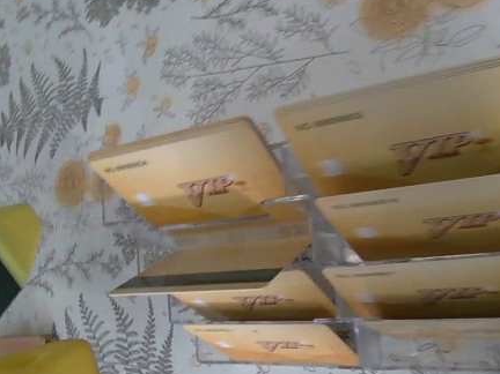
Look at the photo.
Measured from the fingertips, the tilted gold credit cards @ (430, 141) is 9 centimetres away.
